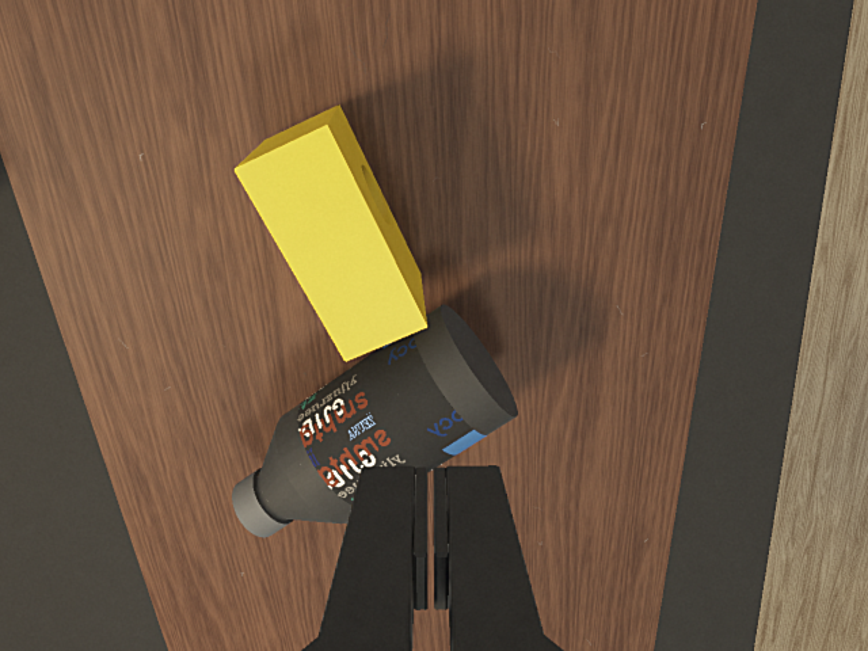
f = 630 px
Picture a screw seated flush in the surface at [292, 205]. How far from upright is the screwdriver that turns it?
0 deg
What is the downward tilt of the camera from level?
64 deg
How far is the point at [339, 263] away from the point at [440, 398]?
6.8 centimeters
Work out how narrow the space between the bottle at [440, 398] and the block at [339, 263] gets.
0.9 centimeters
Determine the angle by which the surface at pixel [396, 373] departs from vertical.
33 deg
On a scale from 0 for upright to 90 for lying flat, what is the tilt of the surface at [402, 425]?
71 deg
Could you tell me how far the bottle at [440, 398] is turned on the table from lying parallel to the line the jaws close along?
36 deg
